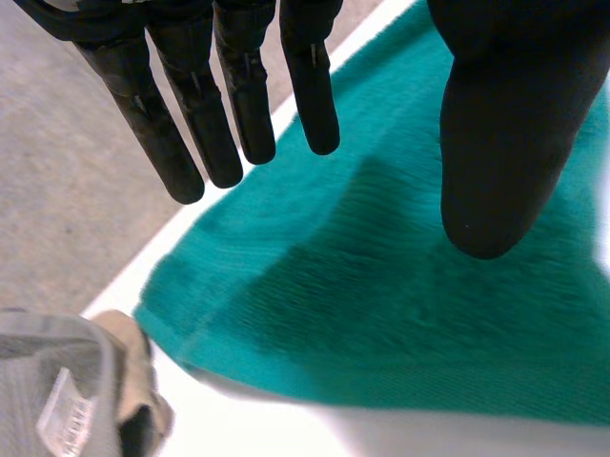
> closer one? pixel (90, 252) / pixel (287, 385)
Tell me briefly.
Closer: pixel (287, 385)
> Is the distance from the camera to pixel (76, 51) greater than the distance to pixel (260, 392)? Answer yes or no.
yes
> In this picture, how far from the camera is pixel (57, 223)? Tell me briefly.
Estimated at 563 millimeters.
> What's the distance to pixel (210, 443) from the camera position? Answer in a sentence.
It's 172 millimeters away.
> How far apart, point to point, are pixel (57, 223) and pixel (210, 443)? Answer in a sentence.
The distance is about 526 millimeters.
